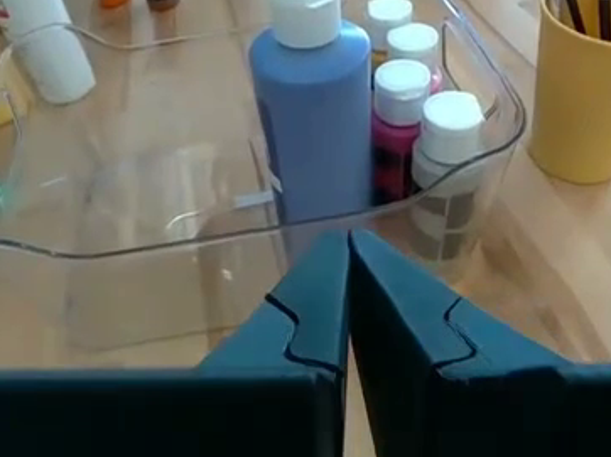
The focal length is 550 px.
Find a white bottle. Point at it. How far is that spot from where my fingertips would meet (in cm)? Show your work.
Where the fingertips would meet: pixel (357, 258), depth: about 10.9 cm
White bottle: pixel (451, 125), depth: about 23.5 cm
Ahead = object depth - fingertip depth = 23.5 - 10.9 = 12.6 cm
Right of the fingertips: about 5.3 cm
Down from the fingertips: about -3.5 cm
Total distance = sqrt(ahead^2 + right^2 + down^2) = sqrt(12.6^2 + 5.3^2 + (-3.5)^2) = 14.1 cm
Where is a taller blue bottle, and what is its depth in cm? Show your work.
Position in the image: (309, 56)
Opposite edges: (256, 100), (368, 81)
Size in pixels = sqrt((368 - 256)^2 + (100 - 81)^2) = 114 px
True size: about 4.6 cm
Depth = focal length * true size / size in pixels = 550 * 4.6 / 114 = 22.2 cm
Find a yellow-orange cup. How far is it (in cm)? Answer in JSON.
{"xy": [605, 81], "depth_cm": 27.5}
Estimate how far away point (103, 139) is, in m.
0.41
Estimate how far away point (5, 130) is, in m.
0.43
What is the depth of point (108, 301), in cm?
31.0
